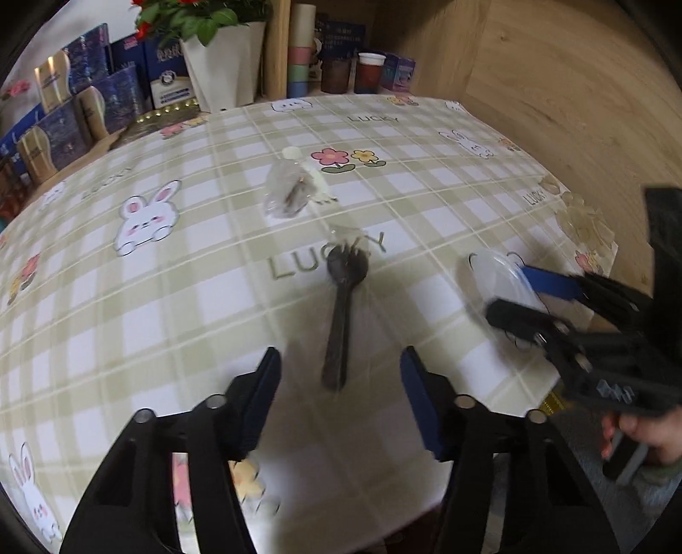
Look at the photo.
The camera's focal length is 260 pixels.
Question: Report the depth value at the spot at (203, 306). I need it in cm. Leave out the unit.
Answer: 15.4

Question: Report the depth value at the spot at (539, 396). I need it in cm. Leave out the unit.
Answer: 13.8

Question: Report the depth value at the spot at (139, 205). I need it in cm. Leave out the unit.
Answer: 20.3

Question: Report the depth value at the spot at (303, 463). I need it in cm. Leave out the unit.
Answer: 11.1

